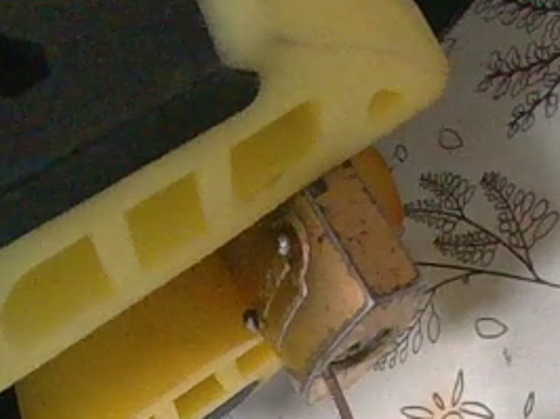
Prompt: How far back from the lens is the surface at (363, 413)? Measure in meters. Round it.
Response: roughly 0.13 meters

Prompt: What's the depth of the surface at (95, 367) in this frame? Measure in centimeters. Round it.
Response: roughly 10 centimeters

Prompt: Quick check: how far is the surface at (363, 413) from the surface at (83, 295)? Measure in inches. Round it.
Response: roughly 3 inches

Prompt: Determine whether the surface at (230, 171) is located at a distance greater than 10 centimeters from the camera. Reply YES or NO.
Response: NO

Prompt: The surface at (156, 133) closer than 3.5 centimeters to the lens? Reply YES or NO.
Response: NO

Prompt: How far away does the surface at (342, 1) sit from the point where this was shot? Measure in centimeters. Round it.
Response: roughly 8 centimeters

